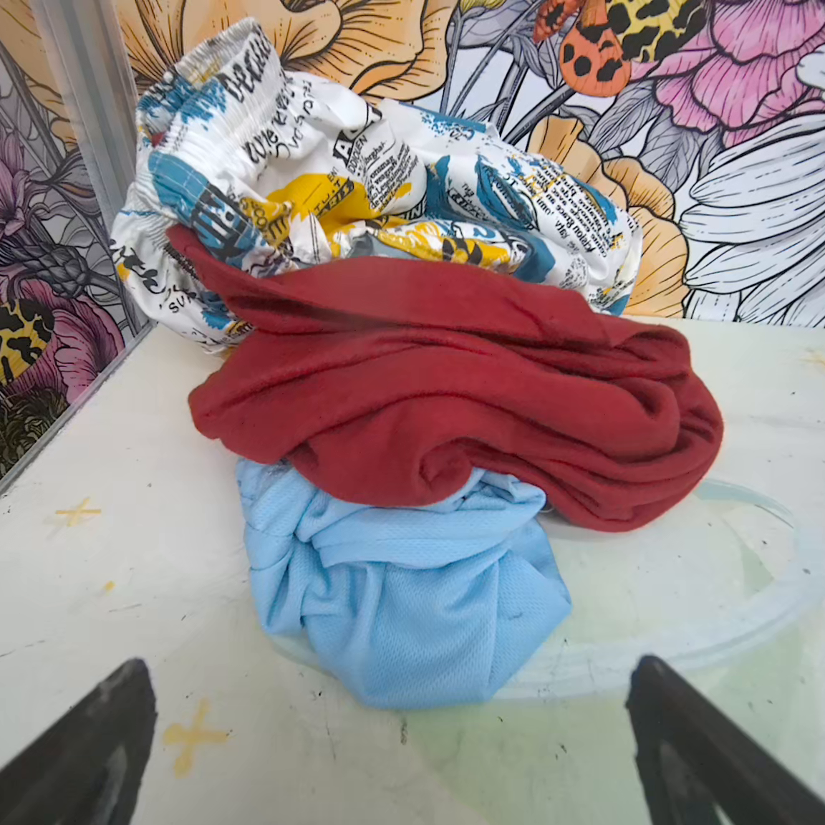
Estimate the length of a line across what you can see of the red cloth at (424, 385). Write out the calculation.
True span ~ 24.6 cm
Edges: (228, 359), (722, 425)
Apparent span = sqrt((722 - 228)**2 + (425 - 359)**2) = 498 px
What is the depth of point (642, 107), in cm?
35.5
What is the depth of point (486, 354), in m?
0.20
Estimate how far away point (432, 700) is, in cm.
18.5
